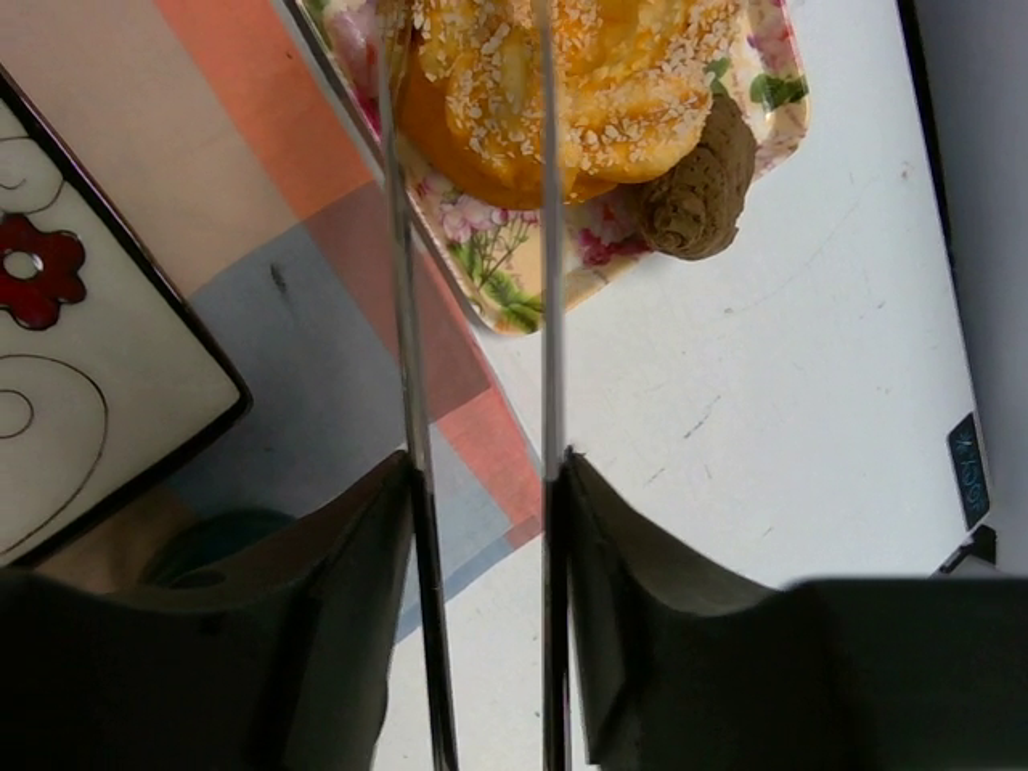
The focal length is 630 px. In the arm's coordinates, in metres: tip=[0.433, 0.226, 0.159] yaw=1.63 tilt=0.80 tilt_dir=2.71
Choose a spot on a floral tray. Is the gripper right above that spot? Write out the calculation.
Floral tray: pixel (490, 248)
Spot straight below the gripper: (360, 373)
Offset right in the picture ≈ 0.061 m
Offset up in the picture ≈ 0.053 m
Picture right, in the arm's axes = (cos(yaw), sin(yaw)) = (cos(1.63), sin(1.63)) = (-0.059, 0.998)
Picture up, in the arm's axes = (-sin(yaw), cos(yaw)) = (-0.998, -0.059)
Move = offset right × picture right + offset up × picture up = 0.061 × (-0.059, 0.998) + 0.053 × (-0.998, -0.059) = (-0.056, 0.058) m
Target = tip + move = (0.433, 0.226) + (-0.056, 0.058) = (0.377, 0.284) m
Distance to move = √((-0.056)² + 0.058²) = 0.081 m
Lined up (within 0.02 m)? 0.081 ≥ 0.02, so no
